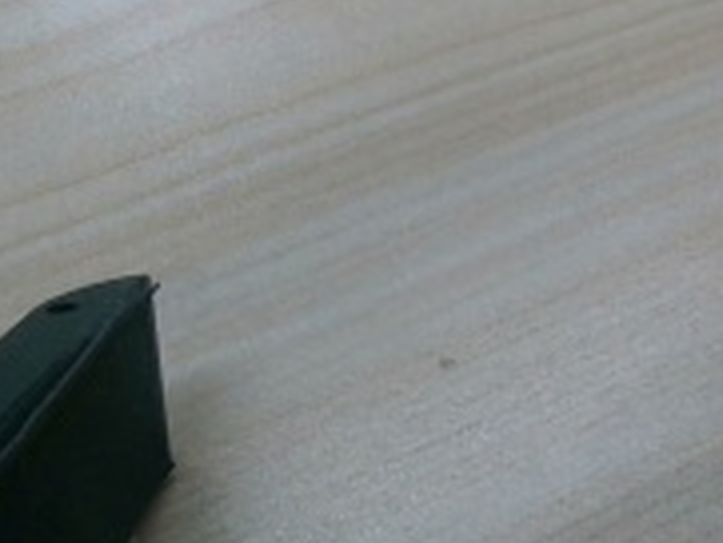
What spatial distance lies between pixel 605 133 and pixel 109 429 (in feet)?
0.27

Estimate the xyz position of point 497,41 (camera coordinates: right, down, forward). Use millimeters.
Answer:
(22, -36, 135)

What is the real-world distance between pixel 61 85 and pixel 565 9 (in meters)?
0.08

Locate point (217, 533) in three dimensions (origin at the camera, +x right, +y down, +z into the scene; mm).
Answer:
(-17, 31, 103)

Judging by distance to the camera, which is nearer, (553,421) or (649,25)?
(553,421)

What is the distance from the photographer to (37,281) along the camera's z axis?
4.73 inches

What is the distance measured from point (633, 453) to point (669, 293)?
23mm

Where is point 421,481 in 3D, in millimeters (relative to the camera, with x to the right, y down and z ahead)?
(7, 25, 104)

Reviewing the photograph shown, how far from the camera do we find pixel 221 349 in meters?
0.11

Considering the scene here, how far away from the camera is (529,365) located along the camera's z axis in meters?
0.11

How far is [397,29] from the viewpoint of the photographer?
13.7 cm

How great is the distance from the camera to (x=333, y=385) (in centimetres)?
11.0

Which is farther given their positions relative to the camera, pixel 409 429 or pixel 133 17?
pixel 133 17

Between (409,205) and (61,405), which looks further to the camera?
(409,205)

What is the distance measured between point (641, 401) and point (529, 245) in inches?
1.02

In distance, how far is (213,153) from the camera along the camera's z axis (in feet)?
0.42

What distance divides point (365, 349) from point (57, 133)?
0.06 meters

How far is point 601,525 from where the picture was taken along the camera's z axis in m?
0.10

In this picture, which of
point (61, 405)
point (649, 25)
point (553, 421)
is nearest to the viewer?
point (61, 405)

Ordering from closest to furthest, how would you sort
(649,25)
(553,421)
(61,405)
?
1. (61,405)
2. (553,421)
3. (649,25)

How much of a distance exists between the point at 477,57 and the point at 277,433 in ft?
0.21

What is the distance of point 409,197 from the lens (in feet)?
0.40

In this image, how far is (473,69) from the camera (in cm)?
13.3
